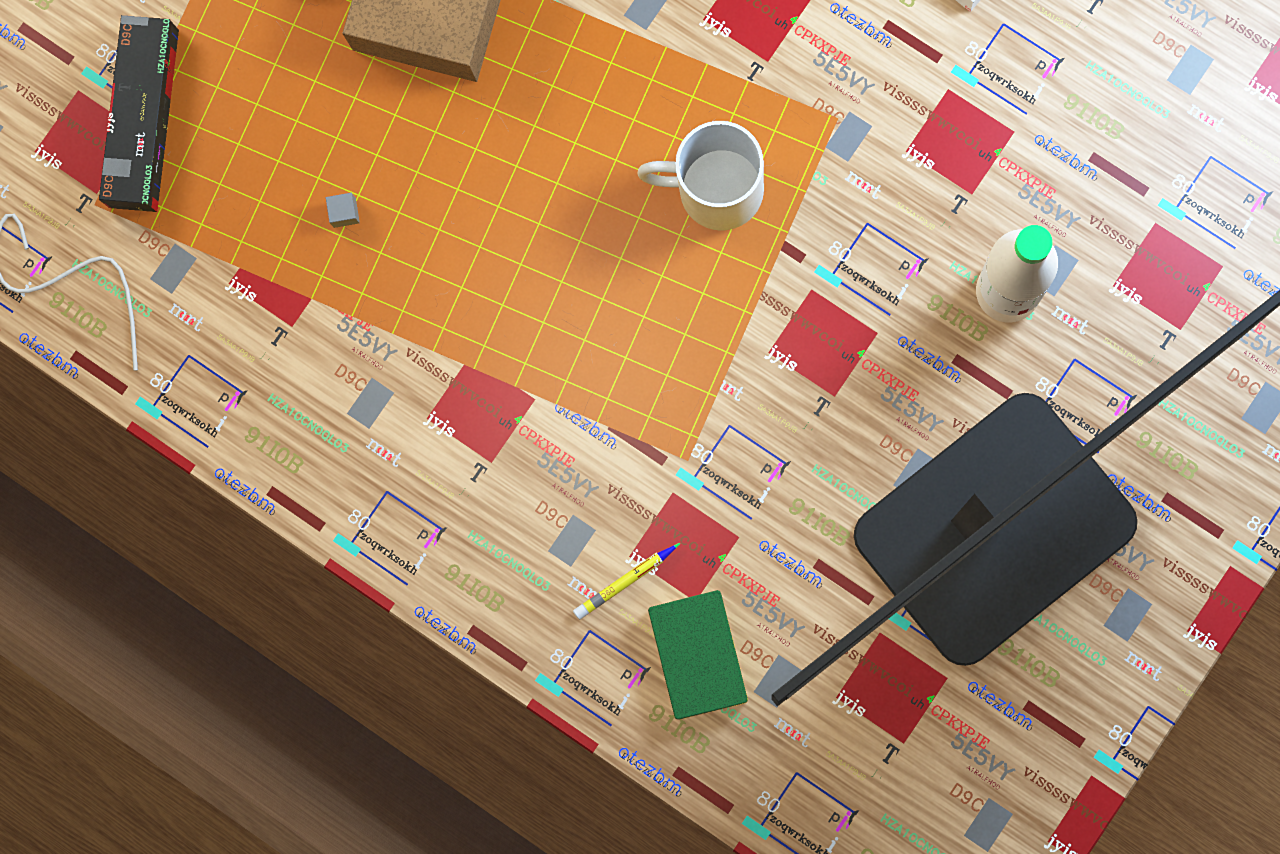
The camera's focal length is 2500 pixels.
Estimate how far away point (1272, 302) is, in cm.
183.3
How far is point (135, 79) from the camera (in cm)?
234.1
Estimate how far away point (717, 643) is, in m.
2.26
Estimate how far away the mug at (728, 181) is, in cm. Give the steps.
Actual size: about 9.0 cm
Opposite edges: (681, 144), (759, 205)
Apparent size = sqrt((759 - 681)^2 + (205 - 144)^2) = 99 px
Distance = focal length * actual size / apparent size = 2500 * 9.0 / 99 = 227.3 cm
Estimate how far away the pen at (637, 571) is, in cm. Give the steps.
Actual size: about 11.4 cm
Opposite edges: (576, 615), (679, 543)
Apparent size = sqrt((679 - 576)^2 + (615 - 543)^2) = 126 px
Distance = focal length * actual size / apparent size = 2500 * 11.4 / 126 = 226.2 cm
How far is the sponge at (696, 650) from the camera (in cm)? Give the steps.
Actual size: about 10.3 cm
Opposite edges: (684, 599), (711, 710)
Apparent size = sqrt((711 - 684)^2 + (710 - 599)^2) = 114 px
Distance = focal length * actual size / apparent size = 2500 * 10.3 / 114 = 225.9 cm
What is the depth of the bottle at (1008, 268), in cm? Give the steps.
Actual size: about 5.7 cm
Opposite edges: (988, 258), (1047, 287)
Apparent size = sqrt((1047 - 988)^2 + (287 - 258)^2) = 66 px
Distance = focal length * actual size / apparent size = 2500 * 5.7 / 66 = 215.9 cm
